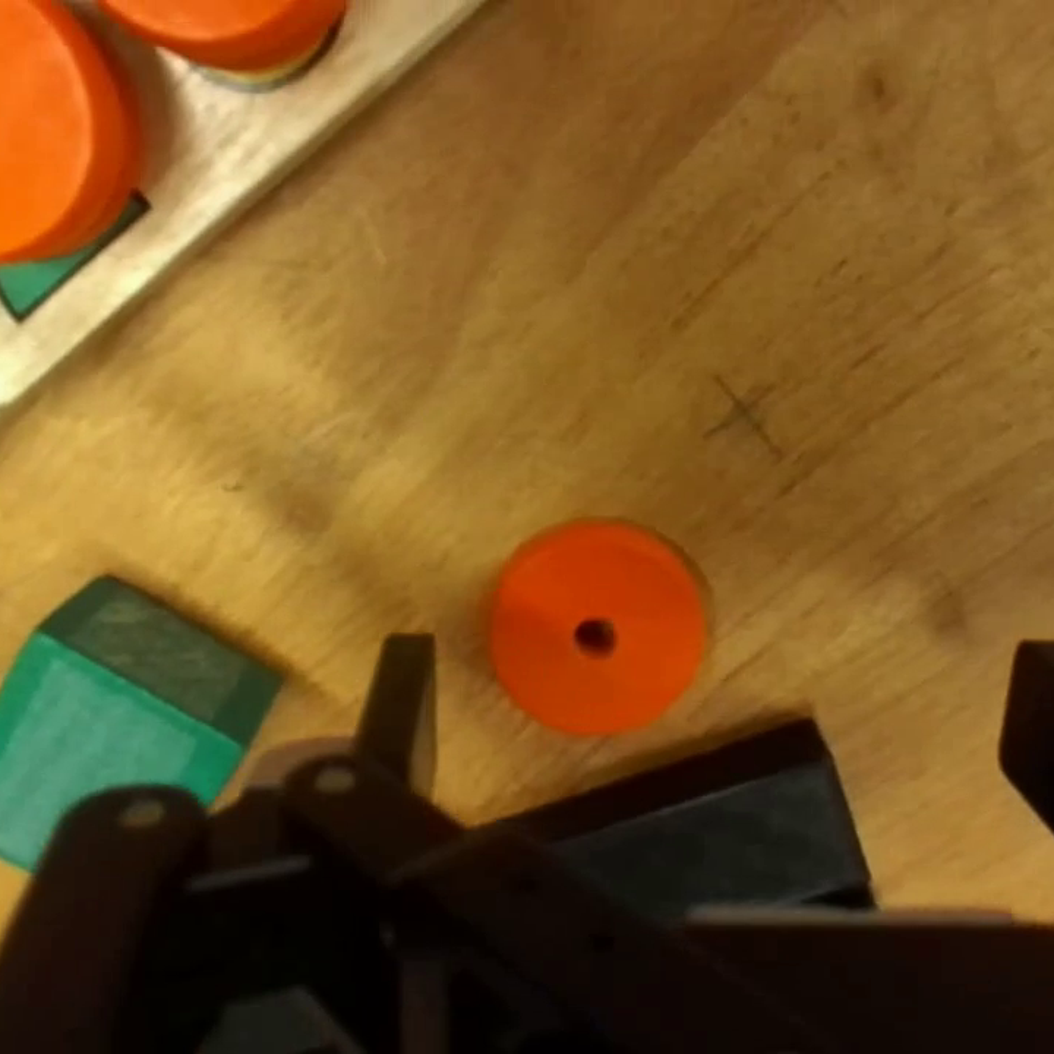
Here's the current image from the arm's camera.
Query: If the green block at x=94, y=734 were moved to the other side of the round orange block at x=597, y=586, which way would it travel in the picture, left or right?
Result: right
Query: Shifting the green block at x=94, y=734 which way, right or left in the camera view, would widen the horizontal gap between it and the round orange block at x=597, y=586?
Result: left
